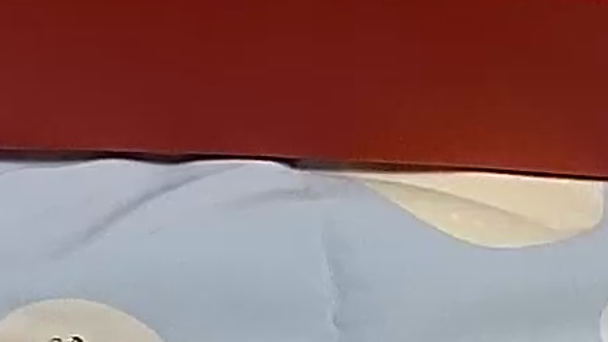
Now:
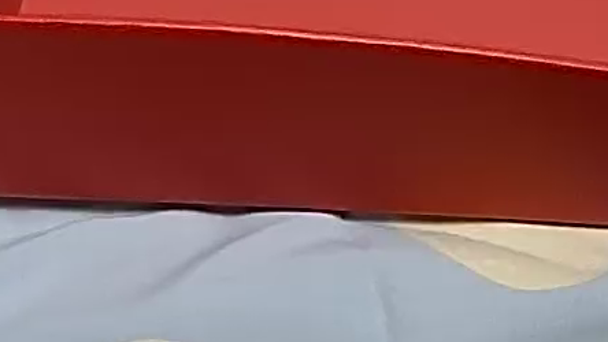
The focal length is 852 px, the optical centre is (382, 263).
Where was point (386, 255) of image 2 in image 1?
[336, 206]
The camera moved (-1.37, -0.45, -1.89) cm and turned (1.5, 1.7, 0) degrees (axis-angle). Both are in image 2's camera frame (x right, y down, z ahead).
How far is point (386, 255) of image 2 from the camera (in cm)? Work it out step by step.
Same point in image 1: (336, 206)
Lens distortion: small
Corrected for the turn = (336, 206) rotated by (-1.5, -1.7, 0) degrees = (311, 228)
Shift in x = 311 - 386 = -75 px
Pixels from centre = 311 - 382 = -71 px
Depth = (focal length * move right - pixels from centre * move ahead) / shift = (852 * (-1.37) - (-71) * (-1.89)) / (-75) = (-1167.24 - 134.19) / (-75) = -1301.43 / (-75) = 17.4 cm
